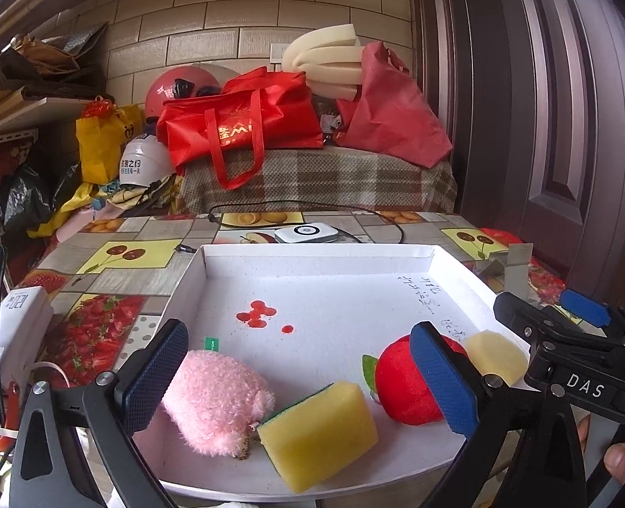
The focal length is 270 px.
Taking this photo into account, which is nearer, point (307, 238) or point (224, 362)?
point (224, 362)

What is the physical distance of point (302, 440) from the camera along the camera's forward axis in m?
0.101

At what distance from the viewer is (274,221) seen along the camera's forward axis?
0.482 metres

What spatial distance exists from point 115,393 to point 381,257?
29.7 centimetres

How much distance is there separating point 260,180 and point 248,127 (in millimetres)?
129

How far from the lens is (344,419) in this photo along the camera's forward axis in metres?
0.114

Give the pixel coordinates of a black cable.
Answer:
(348,235)

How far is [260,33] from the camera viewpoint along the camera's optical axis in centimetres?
68.7

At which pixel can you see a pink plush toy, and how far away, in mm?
[216,401], 116 mm

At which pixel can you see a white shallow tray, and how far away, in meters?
(320, 258), 0.302 meters

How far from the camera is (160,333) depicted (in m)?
0.086

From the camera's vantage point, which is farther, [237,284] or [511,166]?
[511,166]

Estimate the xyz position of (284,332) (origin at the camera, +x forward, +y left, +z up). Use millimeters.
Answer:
(224, 24, -67)

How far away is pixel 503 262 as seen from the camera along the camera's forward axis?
0.280 meters

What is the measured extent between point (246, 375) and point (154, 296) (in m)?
0.183

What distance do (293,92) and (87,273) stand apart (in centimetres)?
55.2

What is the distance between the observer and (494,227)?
0.713 meters

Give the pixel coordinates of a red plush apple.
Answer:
(407, 384)

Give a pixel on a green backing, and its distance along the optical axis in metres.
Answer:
(303, 401), 0.125 metres

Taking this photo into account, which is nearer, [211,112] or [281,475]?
[281,475]

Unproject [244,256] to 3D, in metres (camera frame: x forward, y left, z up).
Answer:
(0.289, 0.074, -0.002)

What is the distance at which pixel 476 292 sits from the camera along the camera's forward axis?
24.9cm
